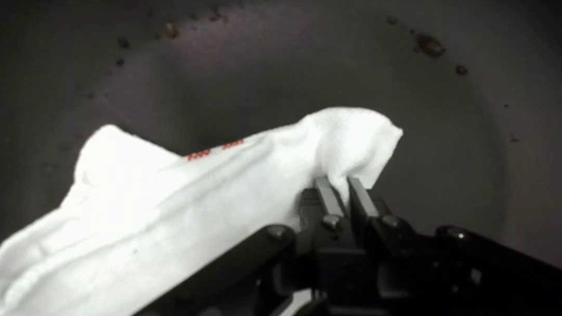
Give me the range from the camera to the spot at pixel (542, 44). (Unit: centimeters) Use a full sentence.
The estimated depth of the spot at pixel (542, 44) from the camera is 15.7 centimeters.
Is the spot at pixel (546, 260) nearer to the camera than the spot at pixel (86, 294), or the other way round? Use a full sentence.
Between the spot at pixel (546, 260) and the spot at pixel (86, 294), the nearer to the camera turns out to be the spot at pixel (86, 294).
distance from camera to the spot at pixel (114, 105) in centimeters? Use a full sentence.
The camera is separated from the spot at pixel (114, 105) by 15.6 centimeters.
Can you estimate how far the spot at pixel (86, 294) is from the spot at pixel (543, 101) in centimeters? Use a full sentence.
The spot at pixel (543, 101) and the spot at pixel (86, 294) are 21.3 centimeters apart.
Check whether the spot at pixel (543, 101) lies at a greater depth than the spot at pixel (352, 211). Answer yes or no.
yes
